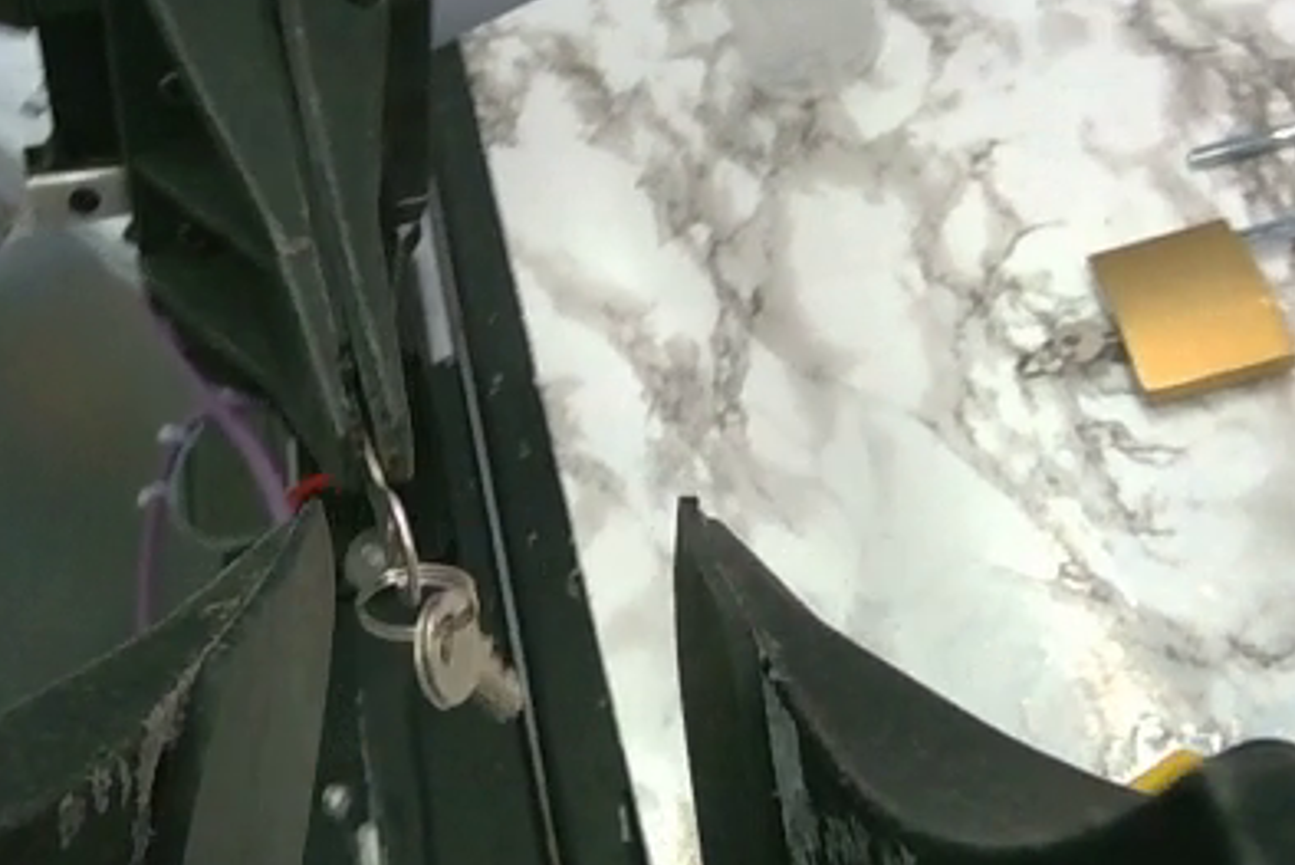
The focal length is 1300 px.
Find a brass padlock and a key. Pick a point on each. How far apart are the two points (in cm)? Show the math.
Brass padlock: pixel (1191, 304), depth ≈ 45.6 cm
Key: pixel (461, 672), depth ≈ 20.9 cm
Gap across the image ≈ 25.2 cm
Depth gap = 45.6 - 20.9 = 24.7 cm
Distance = sqrt(gap across the image^2 + depth gap^2) = sqrt(25.2^2 + 24.7^2) = 35.3 cm
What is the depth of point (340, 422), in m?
0.20
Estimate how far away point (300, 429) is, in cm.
21.5
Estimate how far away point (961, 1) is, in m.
0.61
